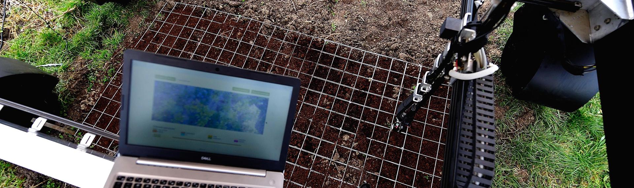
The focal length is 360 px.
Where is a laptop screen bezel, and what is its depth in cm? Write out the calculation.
Position in the image: (201, 154)
Edge pixels: (121, 99), (291, 129)
Apparent size = √((291 - 121)² + (129 - 99)²) = 173 px
Actual size ≈ 36.1 cm
Depth = focal length × actual size / apparent size = 360 × 36.1 / 173 = 75.1 cm
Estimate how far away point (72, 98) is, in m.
1.35
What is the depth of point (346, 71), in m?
1.38
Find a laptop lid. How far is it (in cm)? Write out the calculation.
Position in the image: (205, 112)
Edge pixels: (121, 97), (291, 125)
Apparent size = √((291 - 121)² + (125 - 97)²) = 172 px
Actual size ≈ 36.1 cm
Depth = focal length × actual size / apparent size = 360 × 36.1 / 172 = 75.6 cm
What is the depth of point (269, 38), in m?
1.45
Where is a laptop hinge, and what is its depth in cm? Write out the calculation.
Position in the image: (201, 167)
Edge pixels: (136, 161), (265, 173)
Apparent size = √((265 - 136)² + (173 - 161)²) = 130 px
Actual size ≈ 27.5 cm
Depth = focal length × actual size / apparent size = 360 × 27.5 / 130 = 76.2 cm
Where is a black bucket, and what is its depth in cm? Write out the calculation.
Position in the image: (548, 61)
Edge pixels: (515, 12), (581, 106)
Apparent size = √((581 - 515)² + (106 - 12)²) = 115 px
Actual size ≈ 37.1 cm
Depth = focal length × actual size / apparent size = 360 × 37.1 / 115 = 116.1 cm
